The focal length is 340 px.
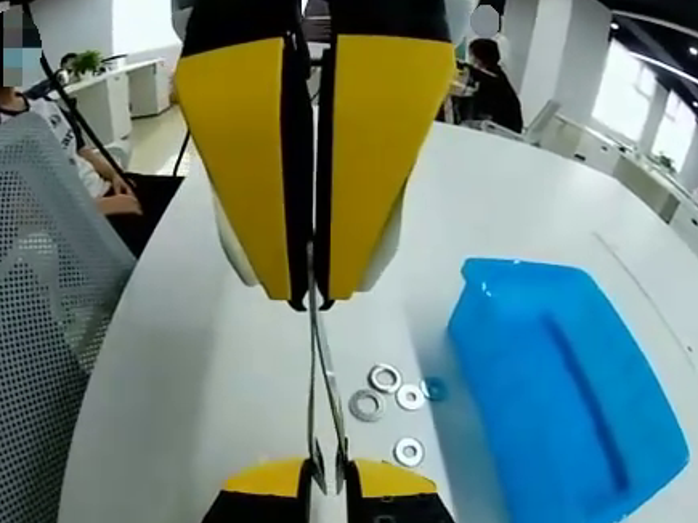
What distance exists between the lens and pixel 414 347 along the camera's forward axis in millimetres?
207

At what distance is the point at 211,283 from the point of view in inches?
8.99

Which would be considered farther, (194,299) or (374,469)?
(194,299)

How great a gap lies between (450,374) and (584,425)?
0.351 feet

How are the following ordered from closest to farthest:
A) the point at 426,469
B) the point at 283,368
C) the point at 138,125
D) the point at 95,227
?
the point at 426,469 < the point at 283,368 < the point at 95,227 < the point at 138,125

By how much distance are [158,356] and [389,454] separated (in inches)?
5.63

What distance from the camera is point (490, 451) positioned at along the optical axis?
0.501ft

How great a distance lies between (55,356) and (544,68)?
182.95 inches

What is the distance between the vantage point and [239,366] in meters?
0.178

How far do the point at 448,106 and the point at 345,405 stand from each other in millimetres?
2293

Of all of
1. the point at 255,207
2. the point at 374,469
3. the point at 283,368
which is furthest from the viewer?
the point at 283,368

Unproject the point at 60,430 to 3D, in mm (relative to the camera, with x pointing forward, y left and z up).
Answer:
(148, 200, -108)

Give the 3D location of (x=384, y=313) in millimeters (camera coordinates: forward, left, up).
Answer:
(227, -24, -35)

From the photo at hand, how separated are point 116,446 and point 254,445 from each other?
76mm

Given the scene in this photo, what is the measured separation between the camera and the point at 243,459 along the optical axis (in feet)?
0.443

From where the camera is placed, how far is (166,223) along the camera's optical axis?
28.3cm

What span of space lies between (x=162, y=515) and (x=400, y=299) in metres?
0.202

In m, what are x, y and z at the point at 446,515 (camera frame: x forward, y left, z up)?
(0.062, -0.025, -0.060)

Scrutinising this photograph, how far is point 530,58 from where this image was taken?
10.715 feet

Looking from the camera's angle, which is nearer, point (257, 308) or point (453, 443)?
point (453, 443)

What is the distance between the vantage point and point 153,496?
10.9 cm

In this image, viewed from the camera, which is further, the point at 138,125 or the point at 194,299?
the point at 138,125

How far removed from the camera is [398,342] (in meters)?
0.209
